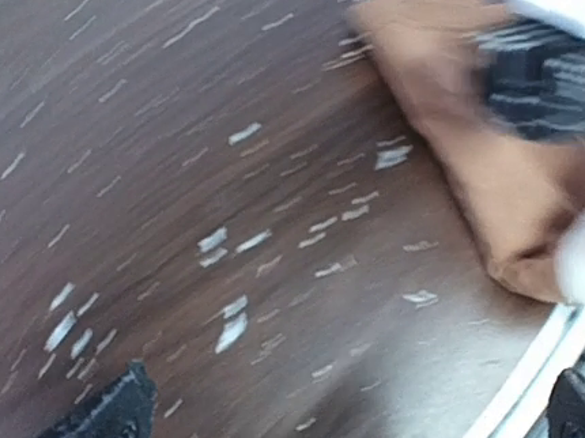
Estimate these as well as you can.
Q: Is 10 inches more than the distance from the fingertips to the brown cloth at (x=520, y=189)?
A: Yes.
